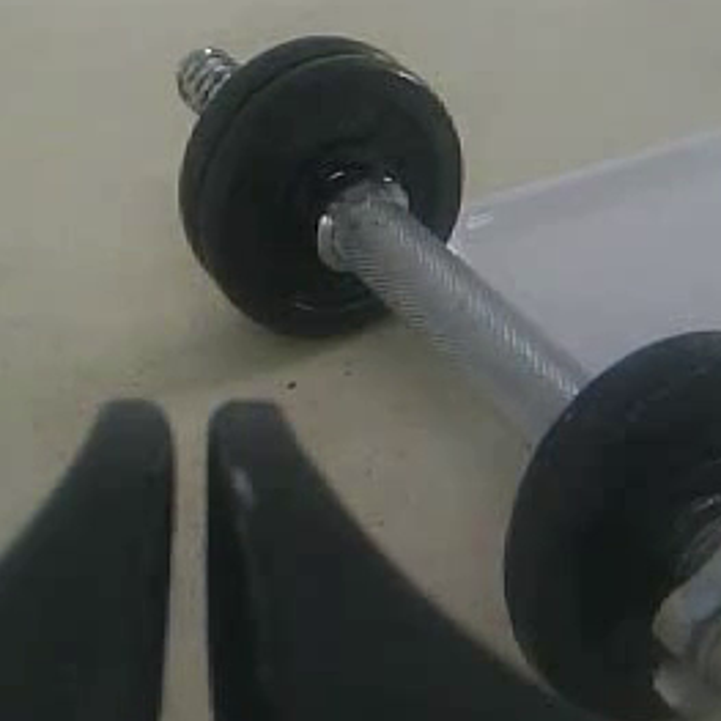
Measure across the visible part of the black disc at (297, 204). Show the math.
Actual size ≈ 8.8 cm
Edges: (223, 291), (409, 74)
Apparent size = √((409 - 223)² + (291 - 74)²) = 286 px
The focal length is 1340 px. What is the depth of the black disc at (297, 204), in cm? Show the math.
Depth = focal length · actual size / apparent size = 1340 · 8.8 / 286 = 41.2 cm
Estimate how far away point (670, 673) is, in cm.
29.0
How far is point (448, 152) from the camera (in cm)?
43.4
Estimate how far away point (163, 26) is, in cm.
64.7
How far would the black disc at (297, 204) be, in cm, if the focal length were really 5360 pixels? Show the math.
Depth = focal length · actual size / apparent size = 5360 · 8.8 / 286 = 164.9 cm
